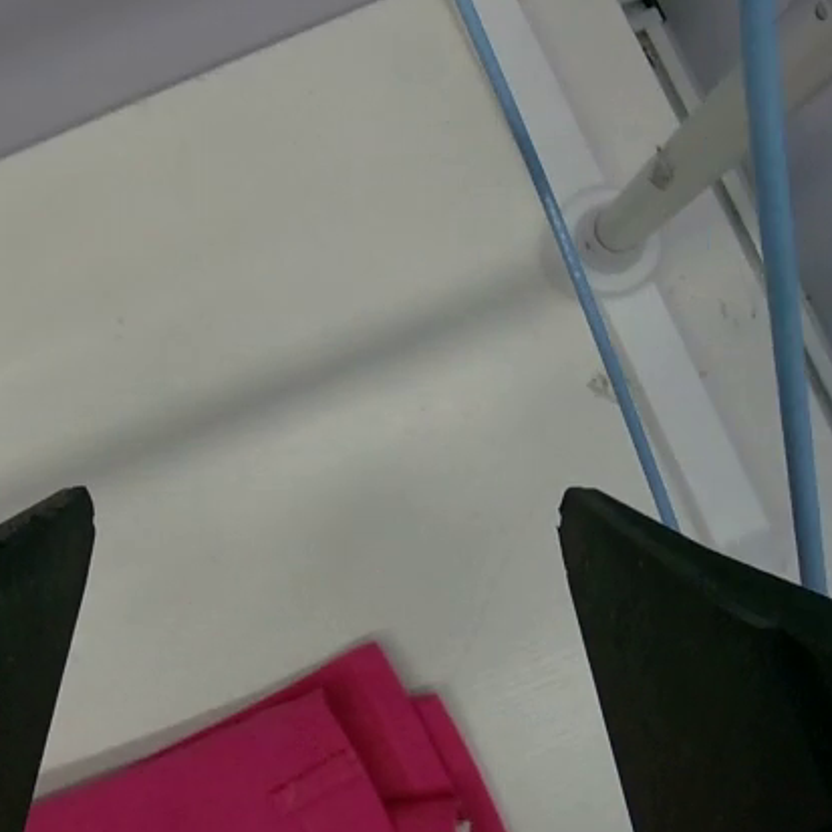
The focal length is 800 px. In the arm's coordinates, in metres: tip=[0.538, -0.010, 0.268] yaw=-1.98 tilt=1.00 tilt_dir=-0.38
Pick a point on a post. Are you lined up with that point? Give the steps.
Post: pixel (724, 121)
Spot straight below the gripper: (352, 507)
Offset right in the picture ≈ 0.125 m
Offset up in the picture ≈ 0.120 m
Picture right, in the arm's axes = (cos(yaw), sin(yaw)) = (cos(-1.98), sin(-1.98)) = (-0.398, -0.917)
Picture up, in the arm's axes = (-sin(yaw), cos(yaw)) = (0.917, -0.398)
Move = offset right × picture right + offset up × picture up = 0.125 × (-0.398, -0.917) + 0.120 × (0.917, -0.398) = (0.060, -0.162) m
Target = tip + move = (0.538, -0.010) + (0.060, -0.162) = (0.598, -0.172) m
Length of the move = √(0.060² + (-0.162)²) = 0.173 m
Lined up (within 0.02 m)? 0.173 ≥ 0.02, so no
